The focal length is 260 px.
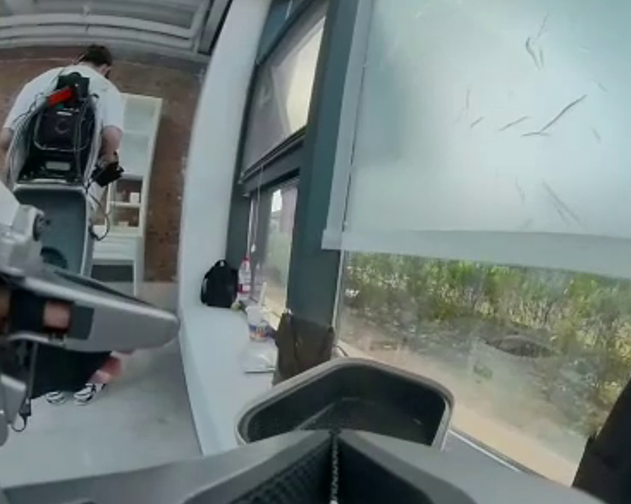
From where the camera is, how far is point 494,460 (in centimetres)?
27.3

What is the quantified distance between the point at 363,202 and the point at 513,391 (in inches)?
20.90

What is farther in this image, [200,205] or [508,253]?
[200,205]

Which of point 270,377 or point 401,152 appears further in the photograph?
point 270,377

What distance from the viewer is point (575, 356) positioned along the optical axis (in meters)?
0.24

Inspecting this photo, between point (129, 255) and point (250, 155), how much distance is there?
4.285 feet

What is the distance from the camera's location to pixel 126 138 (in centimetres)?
187.5

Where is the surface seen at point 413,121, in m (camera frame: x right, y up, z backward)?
(0.207, 0.295, -0.539)

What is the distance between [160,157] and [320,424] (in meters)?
2.60

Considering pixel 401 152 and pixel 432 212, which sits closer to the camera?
pixel 432 212

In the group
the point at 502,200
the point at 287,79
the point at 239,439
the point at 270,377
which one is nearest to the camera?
the point at 239,439

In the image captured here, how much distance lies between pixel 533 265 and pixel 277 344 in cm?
54.9

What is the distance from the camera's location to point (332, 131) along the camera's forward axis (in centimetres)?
68.8

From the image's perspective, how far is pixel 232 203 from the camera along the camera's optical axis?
1.49 m

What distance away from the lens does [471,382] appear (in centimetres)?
36.9

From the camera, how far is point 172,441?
0.72m

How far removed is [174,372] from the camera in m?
1.24

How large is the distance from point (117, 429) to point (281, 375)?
2.610 ft

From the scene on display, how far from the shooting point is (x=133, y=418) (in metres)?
0.81

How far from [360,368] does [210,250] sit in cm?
130.9

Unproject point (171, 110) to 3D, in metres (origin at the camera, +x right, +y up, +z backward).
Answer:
(-1.322, 1.337, -2.210)

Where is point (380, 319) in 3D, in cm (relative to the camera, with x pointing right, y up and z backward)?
(15.6, -15.7, -58.9)

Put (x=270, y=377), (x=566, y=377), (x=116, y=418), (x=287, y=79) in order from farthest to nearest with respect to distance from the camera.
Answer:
(x=287, y=79) > (x=116, y=418) > (x=270, y=377) > (x=566, y=377)
